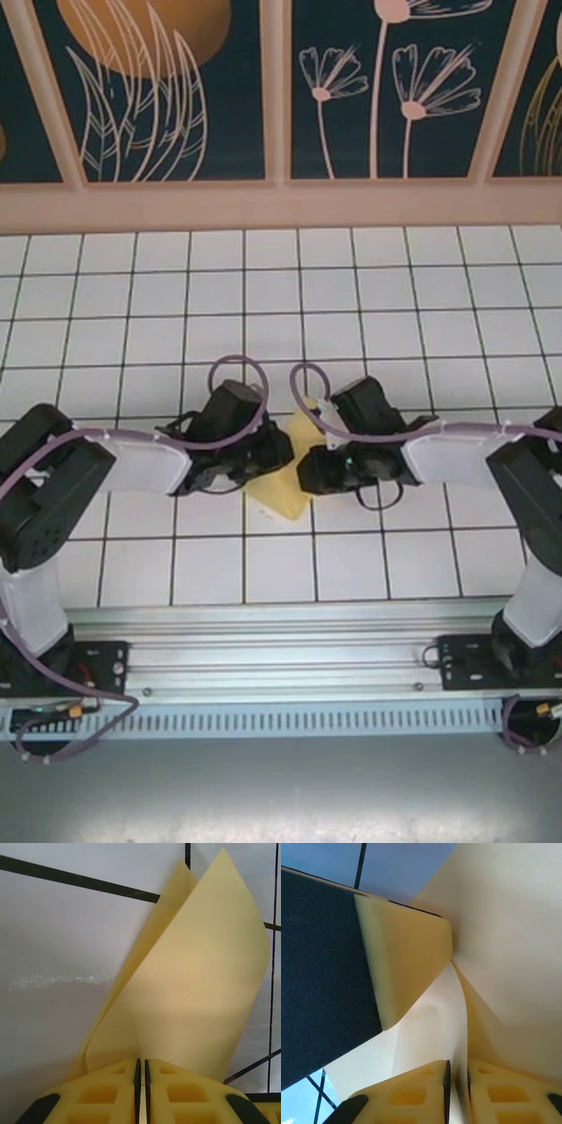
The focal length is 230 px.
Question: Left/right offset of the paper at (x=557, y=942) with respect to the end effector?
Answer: right: 31mm

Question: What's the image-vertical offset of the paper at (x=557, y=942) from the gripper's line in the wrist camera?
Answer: up: 52mm

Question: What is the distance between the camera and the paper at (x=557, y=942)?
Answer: 73mm

